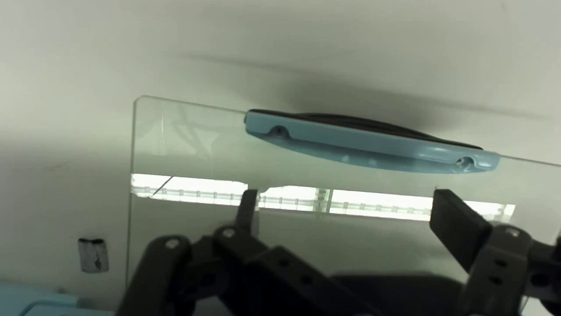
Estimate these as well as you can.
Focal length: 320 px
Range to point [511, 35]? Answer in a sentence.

From the lens, point [511, 35] is about 198 mm away.

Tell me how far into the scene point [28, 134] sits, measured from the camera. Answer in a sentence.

Point [28, 134] lies at roughly 199 mm from the camera.

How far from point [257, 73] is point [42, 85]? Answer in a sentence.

The distance of point [42, 85] from point [257, 73] is about 127 mm.

